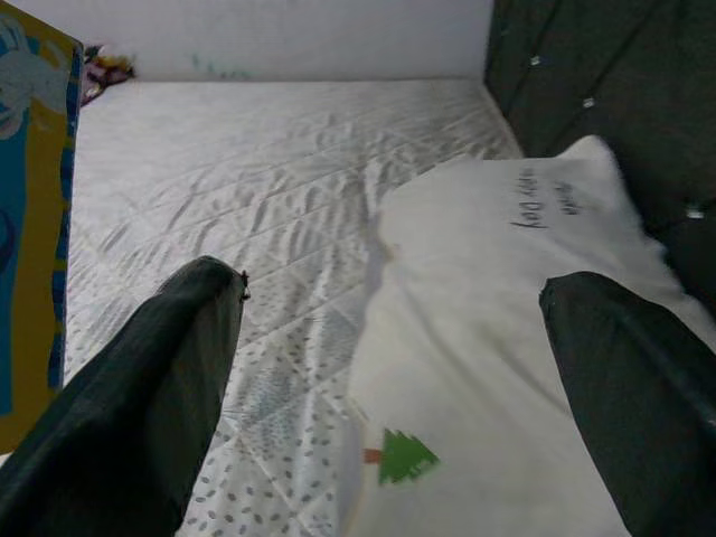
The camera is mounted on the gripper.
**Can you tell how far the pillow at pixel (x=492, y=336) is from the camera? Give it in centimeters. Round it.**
Maybe 35 centimeters.

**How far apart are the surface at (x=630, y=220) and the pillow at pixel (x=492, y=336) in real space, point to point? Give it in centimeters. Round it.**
Around 25 centimeters.

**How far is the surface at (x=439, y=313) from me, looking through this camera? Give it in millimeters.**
Looks like 382 millimeters.

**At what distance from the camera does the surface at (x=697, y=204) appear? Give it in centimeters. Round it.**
Approximately 44 centimeters.

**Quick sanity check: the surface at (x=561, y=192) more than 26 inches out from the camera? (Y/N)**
N

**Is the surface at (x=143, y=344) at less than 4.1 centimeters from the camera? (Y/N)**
N

